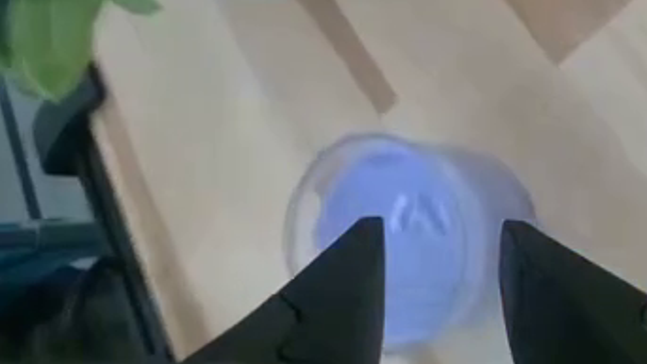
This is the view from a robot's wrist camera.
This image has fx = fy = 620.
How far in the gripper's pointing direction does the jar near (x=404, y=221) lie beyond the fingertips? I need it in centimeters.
The jar near (x=404, y=221) is 2.8 centimetres ahead.
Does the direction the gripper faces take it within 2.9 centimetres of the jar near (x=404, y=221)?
Yes
